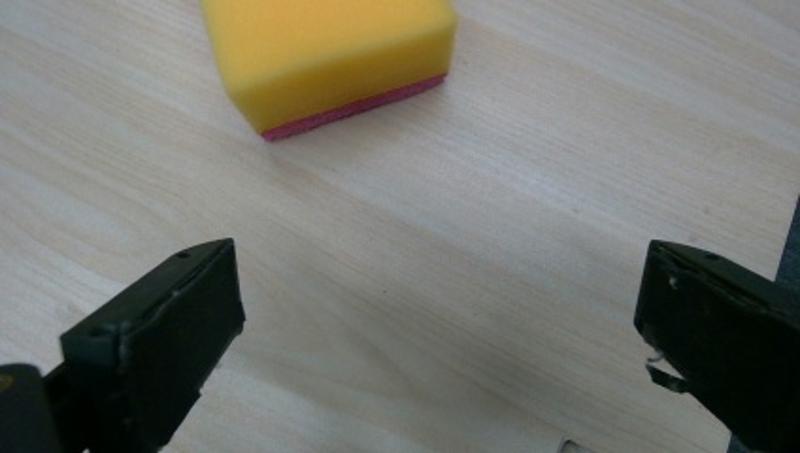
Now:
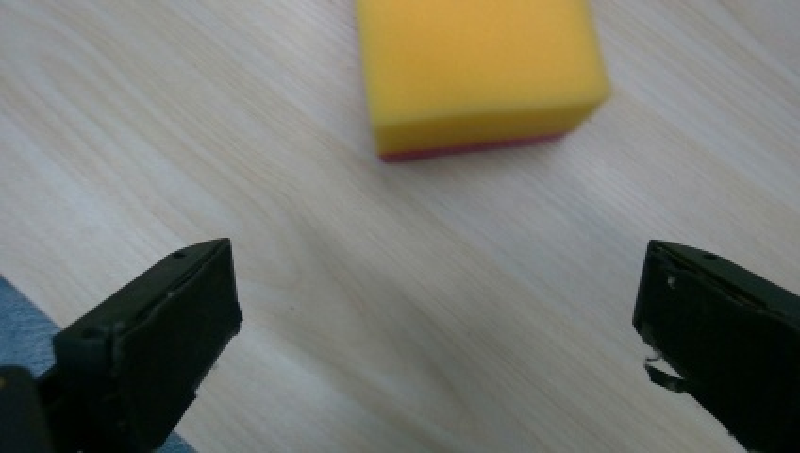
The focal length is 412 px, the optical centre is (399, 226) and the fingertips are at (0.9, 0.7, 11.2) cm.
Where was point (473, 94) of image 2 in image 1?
[322, 43]
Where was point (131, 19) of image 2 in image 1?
out of view
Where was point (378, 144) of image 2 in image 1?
[250, 118]
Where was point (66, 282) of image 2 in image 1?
out of view
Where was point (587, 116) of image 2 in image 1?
[454, 52]
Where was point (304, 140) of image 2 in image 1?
[187, 138]
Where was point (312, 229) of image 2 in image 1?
[208, 221]
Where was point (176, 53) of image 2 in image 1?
[46, 82]
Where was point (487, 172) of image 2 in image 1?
[375, 131]
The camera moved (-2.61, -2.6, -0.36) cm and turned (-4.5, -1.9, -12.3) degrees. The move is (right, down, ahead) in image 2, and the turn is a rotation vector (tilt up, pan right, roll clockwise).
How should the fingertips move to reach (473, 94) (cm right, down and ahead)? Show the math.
Match in image 1: (322, 43)
Lens distortion: small
With the camera's turn undone = (322, 43) rotated by (4.5, 1.9, 12.3) degrees = (379, -8)
Shift in y = -8 - 94 = -102 px
Pixels from centre = -8 - 226 = -234 px
Depth = (focal length × move down - pixels from centre × move ahead) / shift = (412 × (-2.6) - (-234) × (-0.36)) / (-102) = (-1071.2 - 84.24) / (-102) = -1155.44 / (-102) = 11.3 cm
Right of the camera = (x - centre x) × depth / focal length = (473 - 399) × 11.3 / 412 = 2.0 cm
Down from the camera = (y - centre y) × depth / focal length = (94 - 226) × 11.3 / 412 = -3.6 cm
Offset = (right, down, depth) - fingertips = (2.0, -3.6, 11.3) - (0.9, 0.7, 11.2) = (1.1, -4.3, 0.1) cm
Is that point where the fingertips would close? no
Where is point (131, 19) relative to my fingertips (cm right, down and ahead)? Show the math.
Match in image 1: out of view, so can't triangulate
Depth by eye ≈ 15.2 cm
Right of the camera = (x - centre x) × depth / focal length = (131 - 399) × 15.2 / 412 = -9.9 cm
Down from the camera = (y - centre y) × depth / focal length = (19 - 226) × 15.2 / 412 = -7.6 cm
Offset = (right, down, depth) - fingertips = (-9.9, -7.6, 15.2) - (0.9, 0.7, 11.2) = (-10.8, -8.3, 4.0) cm
Is that point where the fingertips would close? no
